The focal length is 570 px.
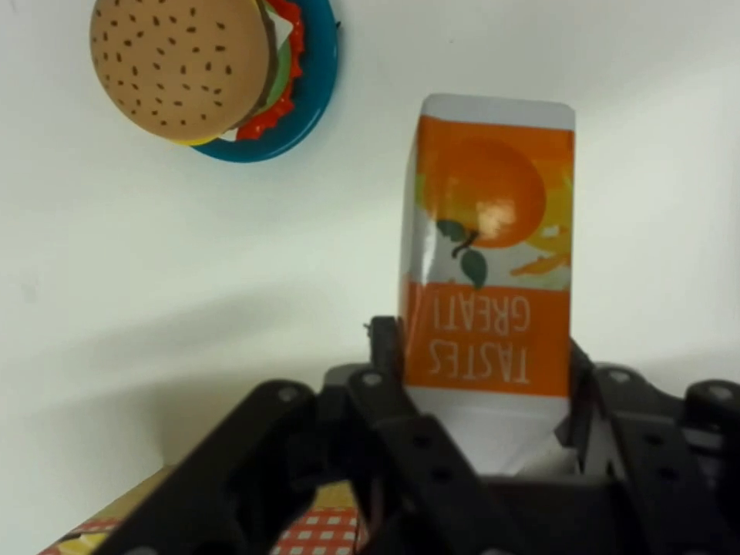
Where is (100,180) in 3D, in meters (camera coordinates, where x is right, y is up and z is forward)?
(-0.144, 0.052, 0.298)

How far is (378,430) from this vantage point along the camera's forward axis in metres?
0.100

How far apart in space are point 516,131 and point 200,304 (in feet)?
0.723

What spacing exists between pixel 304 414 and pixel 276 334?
0.660 feet

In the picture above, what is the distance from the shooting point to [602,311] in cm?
27.0

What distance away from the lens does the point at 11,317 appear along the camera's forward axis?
34.6cm

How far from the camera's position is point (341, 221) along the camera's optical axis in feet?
0.915

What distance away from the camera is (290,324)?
0.307 m

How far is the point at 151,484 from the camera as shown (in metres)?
0.341

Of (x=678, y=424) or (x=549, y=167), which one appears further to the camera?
(x=549, y=167)

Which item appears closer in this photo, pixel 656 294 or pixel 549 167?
pixel 549 167

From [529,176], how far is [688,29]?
0.135 metres

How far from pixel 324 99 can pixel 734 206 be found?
0.179 m

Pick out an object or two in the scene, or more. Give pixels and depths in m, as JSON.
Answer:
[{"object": "toy burger", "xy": [183, 70], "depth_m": 0.197}, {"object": "orange carton", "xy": [491, 232], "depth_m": 0.141}, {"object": "teal bowl", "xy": [319, 85], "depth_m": 0.246}, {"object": "red checkered basket", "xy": [321, 532], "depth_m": 0.254}]

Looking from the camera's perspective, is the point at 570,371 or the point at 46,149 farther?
the point at 46,149

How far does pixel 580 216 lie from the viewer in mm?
256

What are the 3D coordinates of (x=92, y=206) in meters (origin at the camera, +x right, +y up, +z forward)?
(-0.151, 0.039, 0.304)

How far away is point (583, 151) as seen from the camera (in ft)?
0.807
